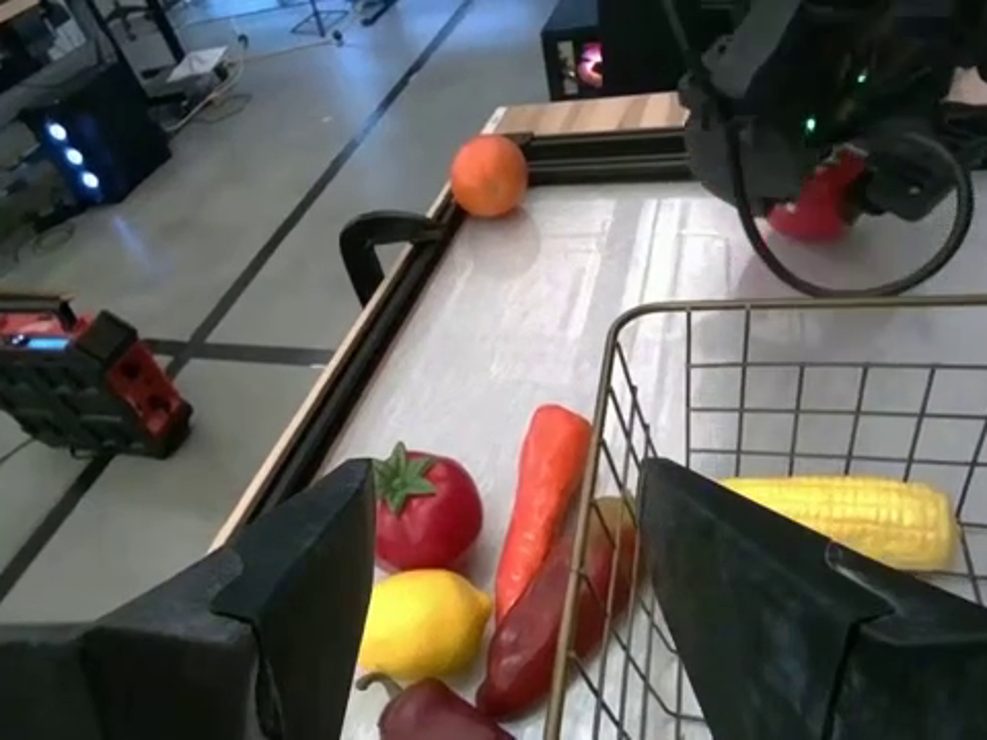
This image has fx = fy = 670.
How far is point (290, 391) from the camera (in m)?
1.856
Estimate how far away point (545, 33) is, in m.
1.980
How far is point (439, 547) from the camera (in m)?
0.342
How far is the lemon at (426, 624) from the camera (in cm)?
30.1
